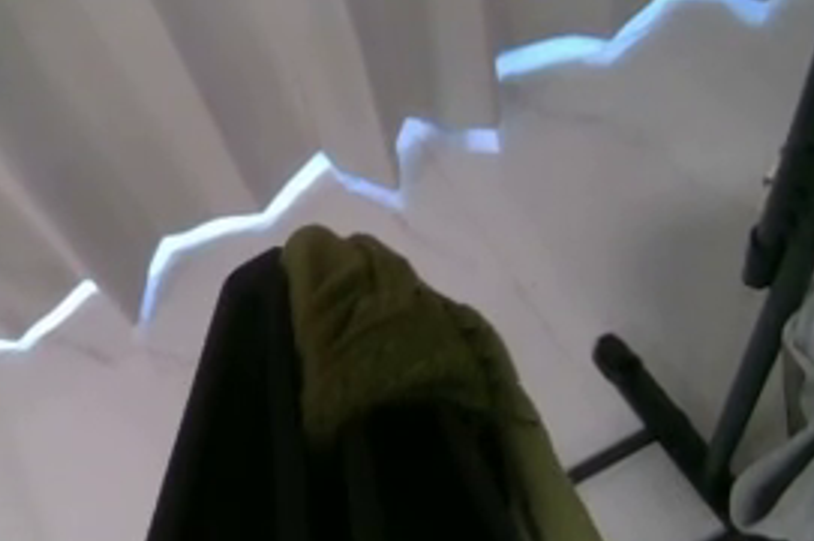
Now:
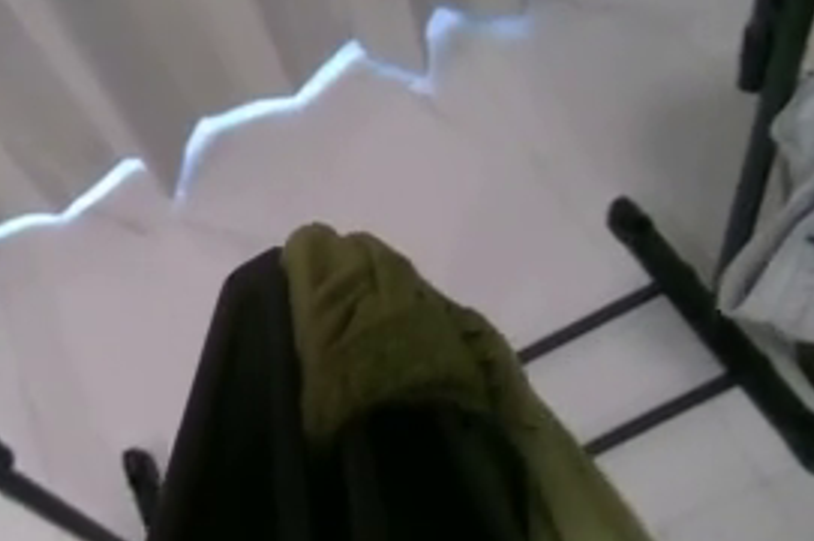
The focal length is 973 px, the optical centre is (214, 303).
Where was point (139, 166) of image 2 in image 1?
[98, 291]
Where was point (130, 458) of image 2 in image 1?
out of view
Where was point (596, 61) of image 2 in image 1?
[573, 178]
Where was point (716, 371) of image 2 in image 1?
[715, 527]
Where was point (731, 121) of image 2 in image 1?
[721, 256]
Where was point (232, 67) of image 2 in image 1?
[193, 185]
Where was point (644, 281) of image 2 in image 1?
[635, 426]
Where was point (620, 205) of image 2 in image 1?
[607, 342]
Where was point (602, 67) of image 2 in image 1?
[580, 184]
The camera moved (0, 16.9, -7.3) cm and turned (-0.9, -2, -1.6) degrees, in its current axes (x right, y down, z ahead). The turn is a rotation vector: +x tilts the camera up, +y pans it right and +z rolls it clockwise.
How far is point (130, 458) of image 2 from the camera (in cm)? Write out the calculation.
In image 1: out of view, so can't triangulate
Estimated depth ≈ 128.2 cm
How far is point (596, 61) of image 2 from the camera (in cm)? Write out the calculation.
In image 1: (573, 178)
Lens distortion: small
With the camera's turn undone = (573, 178) rotated by (0.9, 2, 1.6) degrees = (617, 171)
Parallax in y = 171 - 61 = 110 px
Pixels from centre = 171 - 303 = -132 px
Depth = (focal length · move down - pixels from centre · move ahead) / parallax = (973 · 16.9 - (-132) · (-7.3)) / 110 = (16443.7 - 963.6) / 110 = 15480.1 / 110 = 140.7 cm
